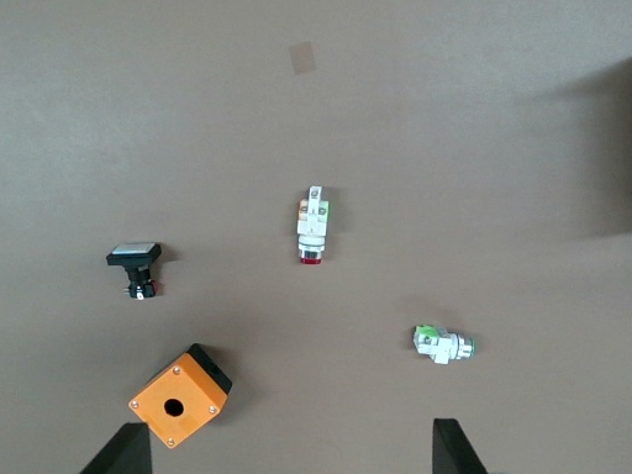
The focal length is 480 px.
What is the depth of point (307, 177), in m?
0.52
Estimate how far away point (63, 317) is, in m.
0.57
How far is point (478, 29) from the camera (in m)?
0.48
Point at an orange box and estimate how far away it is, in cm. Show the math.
Location: (185, 396)
Opposite edges: (161, 372), (205, 423)
Apparent size = sqrt((205 - 161)**2 + (423 - 372)**2) = 67 px
Actual size ~ 7.3 cm
Depth = focal length * actual size / apparent size = 480 * 7.3 / 67 = 52.3 cm
